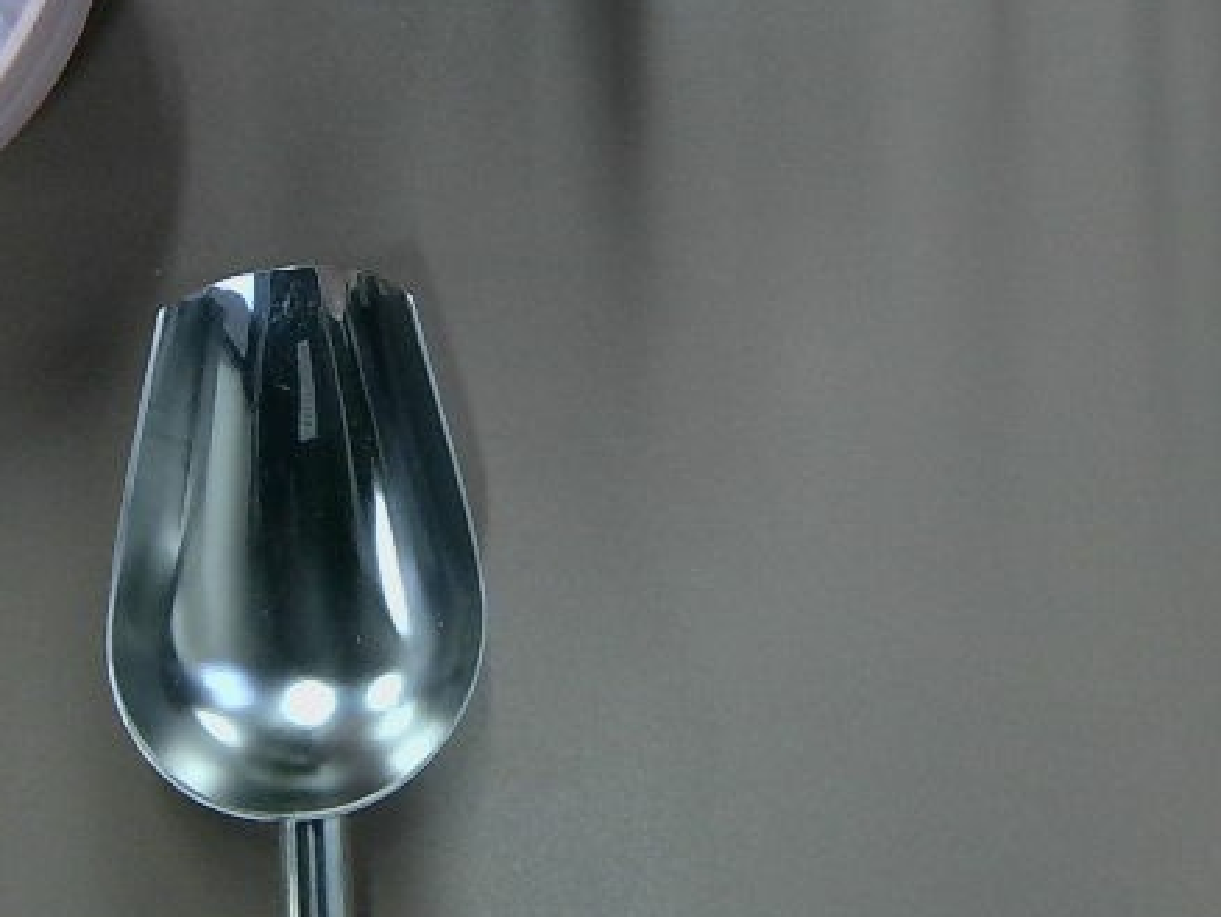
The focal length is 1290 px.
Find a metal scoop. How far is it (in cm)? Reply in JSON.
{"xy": [294, 634], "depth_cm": 34.7}
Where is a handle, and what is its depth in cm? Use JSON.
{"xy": [313, 843], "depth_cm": 33.1}
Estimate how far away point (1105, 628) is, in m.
0.382
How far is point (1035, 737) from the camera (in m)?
0.381
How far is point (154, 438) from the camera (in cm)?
35.1
